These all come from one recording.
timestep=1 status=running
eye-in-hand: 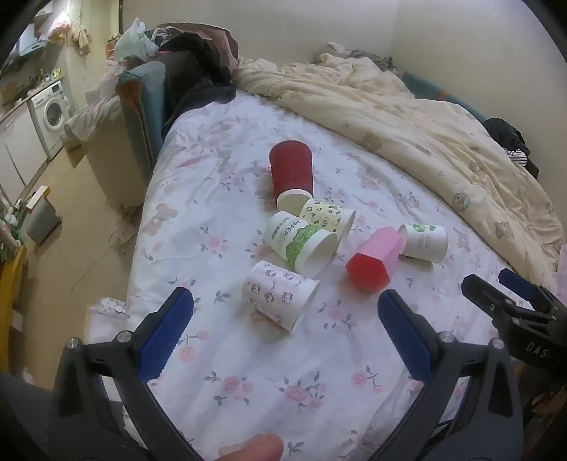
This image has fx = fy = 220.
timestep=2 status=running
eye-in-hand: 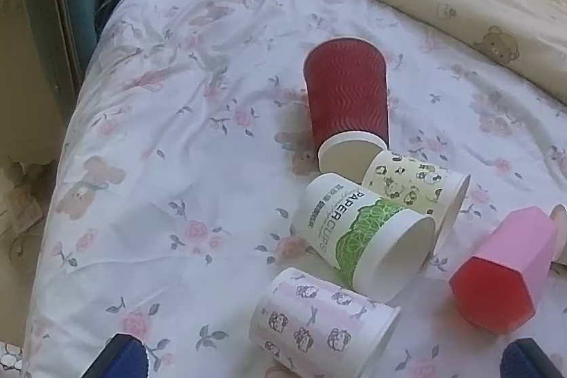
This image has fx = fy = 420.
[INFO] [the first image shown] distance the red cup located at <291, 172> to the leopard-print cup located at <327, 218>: 4.4 inches
